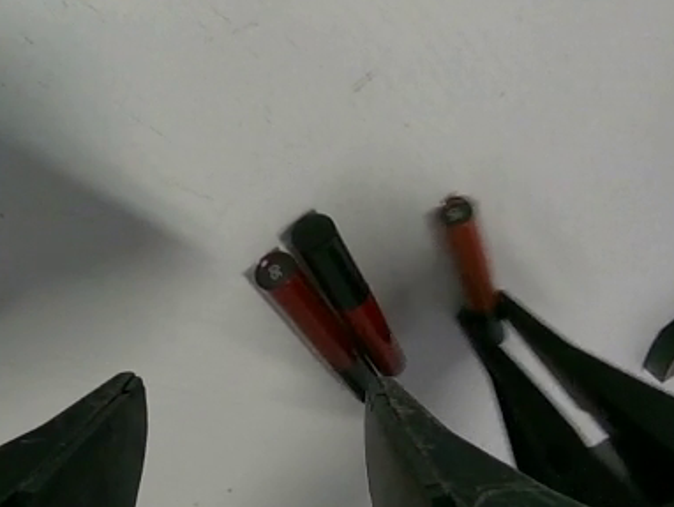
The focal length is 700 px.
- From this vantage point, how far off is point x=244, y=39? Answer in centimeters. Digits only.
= 15.4
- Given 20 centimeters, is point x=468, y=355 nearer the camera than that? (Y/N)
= N
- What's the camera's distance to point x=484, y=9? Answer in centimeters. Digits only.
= 19.2
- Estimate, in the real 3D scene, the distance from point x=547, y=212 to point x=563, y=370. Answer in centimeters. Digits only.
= 6.3
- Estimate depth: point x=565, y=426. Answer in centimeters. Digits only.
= 25.5
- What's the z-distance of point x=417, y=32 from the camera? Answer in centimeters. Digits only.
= 18.3
